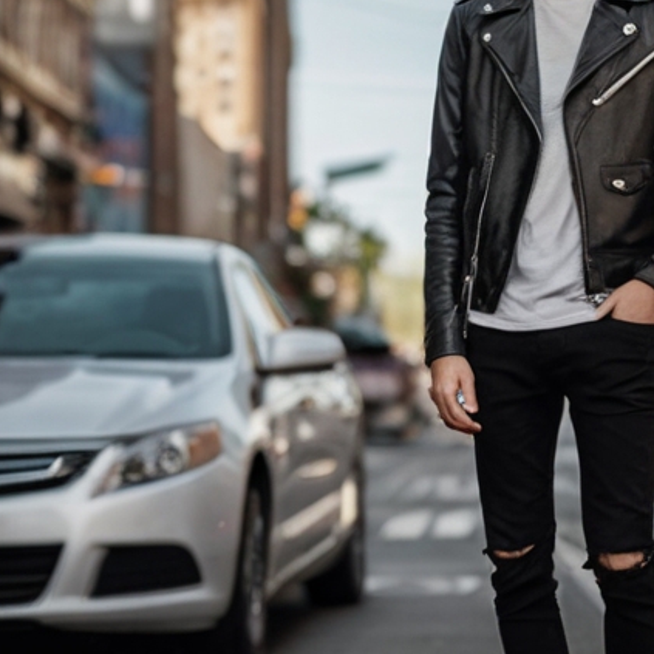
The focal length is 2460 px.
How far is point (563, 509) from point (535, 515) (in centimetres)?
1404

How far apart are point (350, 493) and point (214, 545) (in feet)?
9.36

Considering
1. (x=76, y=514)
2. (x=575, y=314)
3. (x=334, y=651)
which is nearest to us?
(x=575, y=314)

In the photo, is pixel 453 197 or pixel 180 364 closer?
pixel 453 197

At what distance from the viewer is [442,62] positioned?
4963mm

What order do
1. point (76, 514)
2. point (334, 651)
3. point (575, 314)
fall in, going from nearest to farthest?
point (575, 314)
point (76, 514)
point (334, 651)

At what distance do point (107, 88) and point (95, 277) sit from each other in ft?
210

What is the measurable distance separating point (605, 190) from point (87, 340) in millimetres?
4508

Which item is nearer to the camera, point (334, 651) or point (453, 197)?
point (453, 197)

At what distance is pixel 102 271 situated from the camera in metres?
9.45

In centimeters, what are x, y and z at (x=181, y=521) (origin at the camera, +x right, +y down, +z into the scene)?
(-46, 62, 787)

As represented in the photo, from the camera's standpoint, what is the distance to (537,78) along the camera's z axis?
187 inches

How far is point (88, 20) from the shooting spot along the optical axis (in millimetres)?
60902

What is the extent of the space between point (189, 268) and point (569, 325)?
16.3ft

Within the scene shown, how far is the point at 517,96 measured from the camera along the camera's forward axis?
4741 millimetres

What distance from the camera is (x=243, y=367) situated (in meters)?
8.76

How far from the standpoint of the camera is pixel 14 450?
7.73 m

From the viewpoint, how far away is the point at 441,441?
148 feet

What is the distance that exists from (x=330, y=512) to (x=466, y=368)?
5586 mm

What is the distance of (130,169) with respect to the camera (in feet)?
247

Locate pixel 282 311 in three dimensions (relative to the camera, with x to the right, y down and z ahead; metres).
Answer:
(-0.19, -0.07, 10.60)

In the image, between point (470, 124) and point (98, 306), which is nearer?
point (470, 124)

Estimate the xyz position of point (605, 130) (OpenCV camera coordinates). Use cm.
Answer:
(53, -38, 469)
